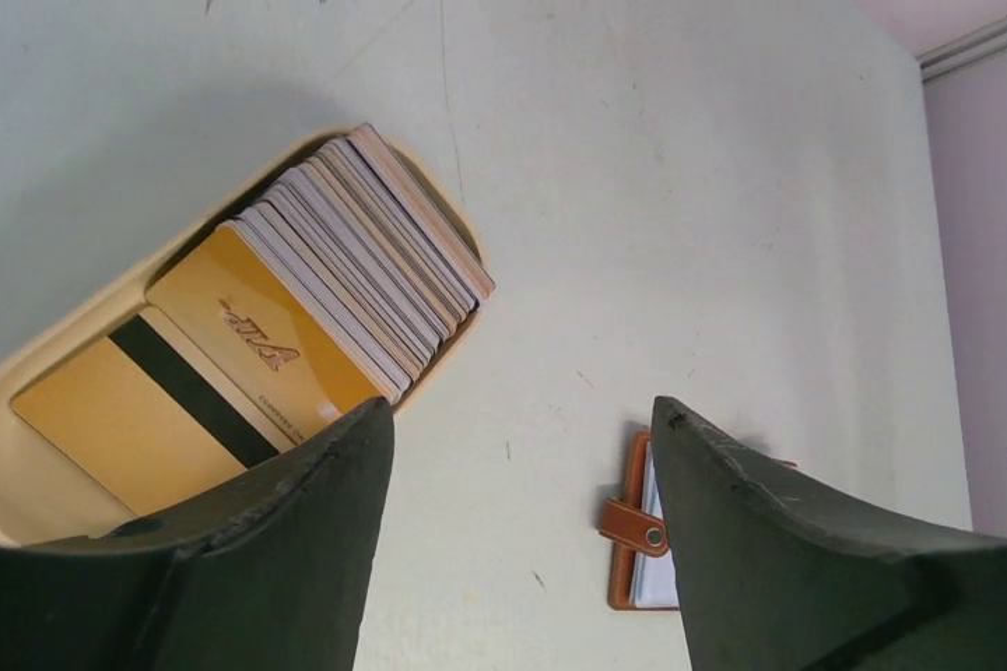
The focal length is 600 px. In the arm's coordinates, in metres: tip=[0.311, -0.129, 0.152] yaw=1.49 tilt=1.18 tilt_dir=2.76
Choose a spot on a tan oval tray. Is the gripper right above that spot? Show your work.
Tan oval tray: pixel (37, 502)
Where the gripper would land: (333, 432)
Gap right in the picture ≈ -0.099 m
Gap up in the picture ≈ -0.026 m
Picture right, in the arm's axes = (cos(yaw), sin(yaw)) = (cos(1.49), sin(1.49)) = (0.081, 0.997)
Picture up, in the arm's axes = (-sin(yaw), cos(yaw)) = (-0.997, 0.081)
Move = gap right * picture right + gap up * picture up = -0.099 * (0.081, 0.997) + (-0.026) * (-0.997, 0.081) = (0.018, -0.101) m
New position = tip + move = (0.311, -0.129) + (0.018, -0.101) = (0.329, -0.230) m
Length of the move = sqrt(0.018^2 + (-0.101)^2) = 0.103 m
Lined up (within 0.02 m)? 0.103 >= 0.02, so no
